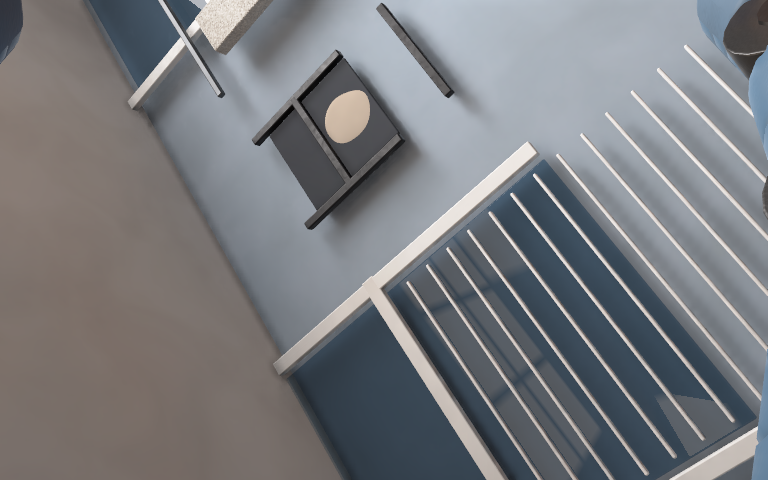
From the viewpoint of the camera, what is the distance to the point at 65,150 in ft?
7.58

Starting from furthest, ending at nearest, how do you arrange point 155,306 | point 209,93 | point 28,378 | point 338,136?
1. point 209,93
2. point 338,136
3. point 155,306
4. point 28,378

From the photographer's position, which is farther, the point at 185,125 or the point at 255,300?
the point at 185,125

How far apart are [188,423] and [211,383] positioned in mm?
193

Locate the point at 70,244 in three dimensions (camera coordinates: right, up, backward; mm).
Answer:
(-932, -13, -2030)

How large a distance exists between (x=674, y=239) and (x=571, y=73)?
578mm

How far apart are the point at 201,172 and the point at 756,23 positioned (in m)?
2.74

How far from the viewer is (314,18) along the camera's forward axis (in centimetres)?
248.9

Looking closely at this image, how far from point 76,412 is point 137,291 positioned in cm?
52.0

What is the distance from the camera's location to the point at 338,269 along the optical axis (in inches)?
93.03

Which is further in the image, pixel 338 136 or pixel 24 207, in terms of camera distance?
pixel 338 136

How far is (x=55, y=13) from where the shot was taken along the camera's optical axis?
9.442ft

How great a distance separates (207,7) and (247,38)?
0.19 meters

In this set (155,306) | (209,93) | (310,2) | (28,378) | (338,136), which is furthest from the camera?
(209,93)

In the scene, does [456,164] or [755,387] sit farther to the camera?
[456,164]

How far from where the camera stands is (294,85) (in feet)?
8.24

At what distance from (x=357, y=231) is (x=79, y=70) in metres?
1.35

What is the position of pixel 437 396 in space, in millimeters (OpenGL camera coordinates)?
(162, -474, -2069)

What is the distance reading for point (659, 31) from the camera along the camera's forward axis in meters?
1.90

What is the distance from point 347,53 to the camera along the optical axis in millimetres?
2407

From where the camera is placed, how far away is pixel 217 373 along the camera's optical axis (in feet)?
7.00

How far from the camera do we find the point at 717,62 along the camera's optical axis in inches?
71.80

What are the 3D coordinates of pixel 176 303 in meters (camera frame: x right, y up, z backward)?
(-0.672, -0.206, -2.211)
